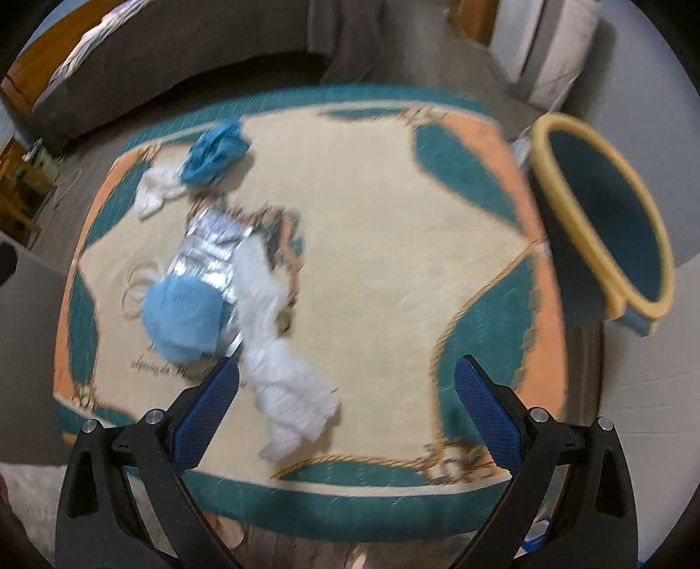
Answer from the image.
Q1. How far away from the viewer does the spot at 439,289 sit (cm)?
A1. 16.7

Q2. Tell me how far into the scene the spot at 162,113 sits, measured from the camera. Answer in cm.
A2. 66.7

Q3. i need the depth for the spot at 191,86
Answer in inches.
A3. 27.9

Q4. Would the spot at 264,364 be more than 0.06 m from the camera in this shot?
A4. Yes

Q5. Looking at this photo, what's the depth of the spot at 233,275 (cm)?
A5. 17.1

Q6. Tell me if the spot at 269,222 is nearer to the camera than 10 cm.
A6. No

